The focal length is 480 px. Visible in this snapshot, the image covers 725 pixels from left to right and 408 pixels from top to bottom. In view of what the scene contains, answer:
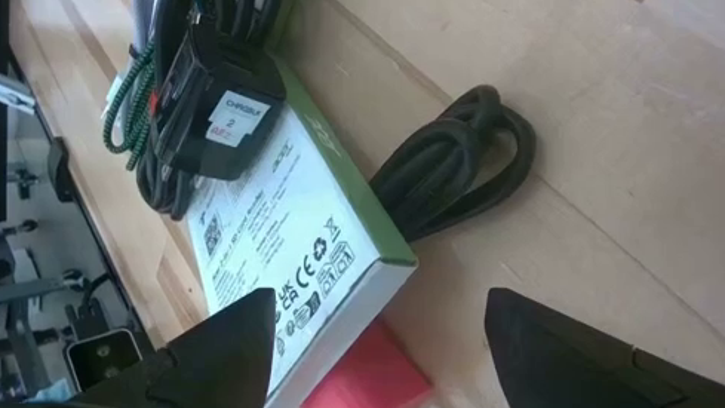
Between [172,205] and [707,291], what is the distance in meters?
0.19

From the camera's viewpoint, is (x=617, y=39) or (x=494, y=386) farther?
(x=494, y=386)

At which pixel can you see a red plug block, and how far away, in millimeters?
(358, 396), 147 millimeters

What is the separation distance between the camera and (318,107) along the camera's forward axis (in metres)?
0.18

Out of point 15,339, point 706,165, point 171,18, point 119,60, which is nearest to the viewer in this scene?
point 706,165

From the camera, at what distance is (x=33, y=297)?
2.88 metres

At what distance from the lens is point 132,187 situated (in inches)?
12.60

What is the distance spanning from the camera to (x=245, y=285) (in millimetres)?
165

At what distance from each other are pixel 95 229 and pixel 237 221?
10.73 inches

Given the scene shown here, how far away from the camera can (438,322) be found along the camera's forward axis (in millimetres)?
159

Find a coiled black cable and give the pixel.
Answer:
(455, 160)

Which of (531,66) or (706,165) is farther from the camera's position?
(531,66)

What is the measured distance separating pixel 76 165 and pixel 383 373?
1.201ft

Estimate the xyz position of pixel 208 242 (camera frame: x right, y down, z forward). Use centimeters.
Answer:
(-6.3, 1.6, 19.3)

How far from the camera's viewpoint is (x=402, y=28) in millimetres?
155

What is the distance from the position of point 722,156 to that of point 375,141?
0.10 m

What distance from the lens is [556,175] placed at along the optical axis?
12.8cm

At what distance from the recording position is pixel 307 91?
0.617 feet

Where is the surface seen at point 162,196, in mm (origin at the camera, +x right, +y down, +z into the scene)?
(-87, -3, 204)
